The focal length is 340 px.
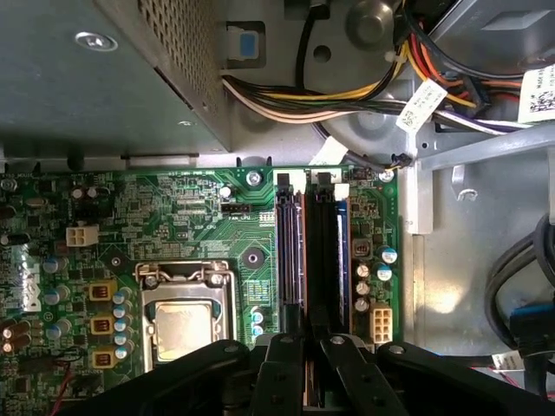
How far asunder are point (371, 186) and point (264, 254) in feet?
0.228

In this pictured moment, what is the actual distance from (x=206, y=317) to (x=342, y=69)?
157 millimetres

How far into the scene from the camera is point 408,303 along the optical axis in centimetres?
20.1

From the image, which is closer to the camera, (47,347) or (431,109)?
(431,109)

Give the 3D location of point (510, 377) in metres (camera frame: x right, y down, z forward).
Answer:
(0.121, 0.086, 0.177)

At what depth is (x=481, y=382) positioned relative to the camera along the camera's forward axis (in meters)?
0.086

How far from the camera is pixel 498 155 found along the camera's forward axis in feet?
0.407

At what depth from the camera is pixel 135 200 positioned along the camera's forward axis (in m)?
0.185

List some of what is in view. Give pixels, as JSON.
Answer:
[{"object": "white cable tags", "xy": [422, 104]}]

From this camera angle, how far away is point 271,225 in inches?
7.34

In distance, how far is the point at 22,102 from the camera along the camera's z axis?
0.295 feet

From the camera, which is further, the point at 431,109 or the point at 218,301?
the point at 218,301

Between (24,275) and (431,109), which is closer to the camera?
(431,109)

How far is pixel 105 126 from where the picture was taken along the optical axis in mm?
121

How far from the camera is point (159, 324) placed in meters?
0.182

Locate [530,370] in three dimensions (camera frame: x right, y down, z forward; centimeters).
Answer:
(12.7, 8.0, 17.1)

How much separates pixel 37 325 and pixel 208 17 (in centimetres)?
18.1
